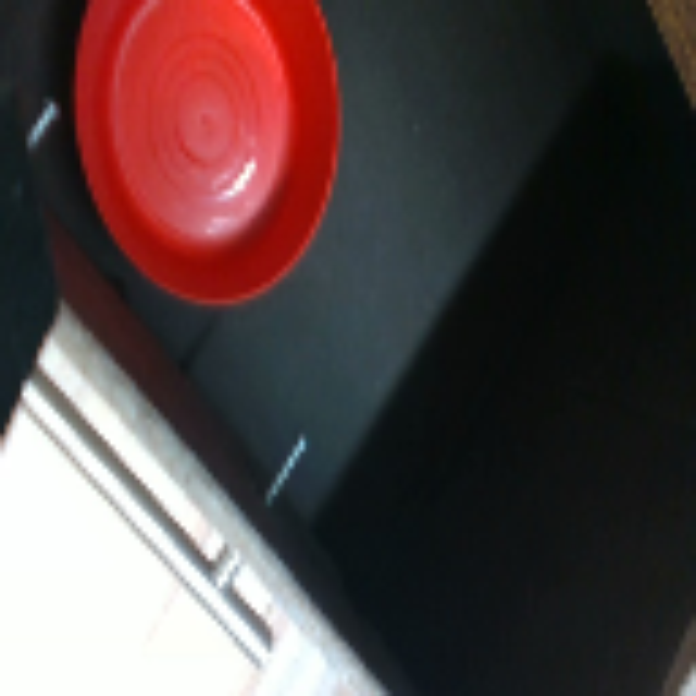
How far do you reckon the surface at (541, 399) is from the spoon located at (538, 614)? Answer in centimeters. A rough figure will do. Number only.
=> No spoon in this image.
